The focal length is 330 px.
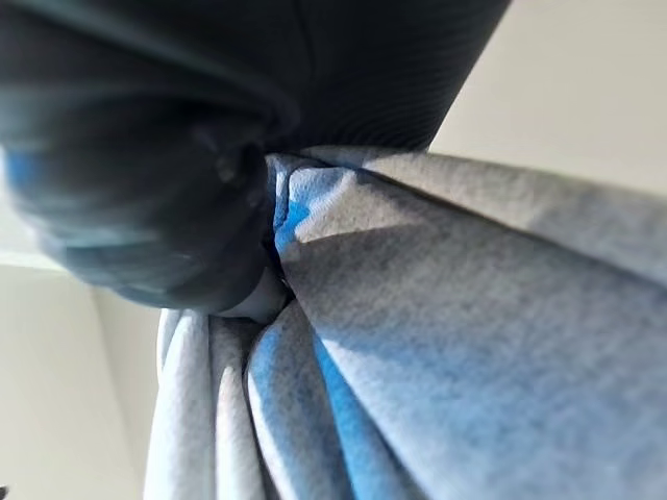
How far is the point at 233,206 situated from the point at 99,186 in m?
0.025

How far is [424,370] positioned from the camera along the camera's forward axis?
88mm

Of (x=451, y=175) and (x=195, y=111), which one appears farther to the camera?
(x=451, y=175)

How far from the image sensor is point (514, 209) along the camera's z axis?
0.249ft

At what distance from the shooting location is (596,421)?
6.6 cm

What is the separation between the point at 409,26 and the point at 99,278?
0.092 meters

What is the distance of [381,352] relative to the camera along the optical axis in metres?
0.093

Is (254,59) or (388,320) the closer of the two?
(254,59)

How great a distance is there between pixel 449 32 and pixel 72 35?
0.070 m

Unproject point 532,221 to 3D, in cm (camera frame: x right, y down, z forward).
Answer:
(4.7, -1.0, 7.2)

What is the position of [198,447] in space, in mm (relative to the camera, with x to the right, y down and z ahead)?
(-30, 46, 83)

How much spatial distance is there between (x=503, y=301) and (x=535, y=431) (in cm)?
2.9

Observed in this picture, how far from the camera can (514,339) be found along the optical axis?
7.7 cm

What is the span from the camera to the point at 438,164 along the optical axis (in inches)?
3.51

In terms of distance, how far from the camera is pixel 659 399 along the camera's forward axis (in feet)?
0.202

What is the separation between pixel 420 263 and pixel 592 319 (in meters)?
0.038

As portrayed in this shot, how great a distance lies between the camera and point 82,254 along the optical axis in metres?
0.080

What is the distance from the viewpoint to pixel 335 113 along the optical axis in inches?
3.45

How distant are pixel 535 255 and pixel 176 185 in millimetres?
80

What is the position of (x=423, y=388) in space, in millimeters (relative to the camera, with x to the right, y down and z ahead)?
(28, 32, 87)

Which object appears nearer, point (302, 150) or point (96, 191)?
point (96, 191)
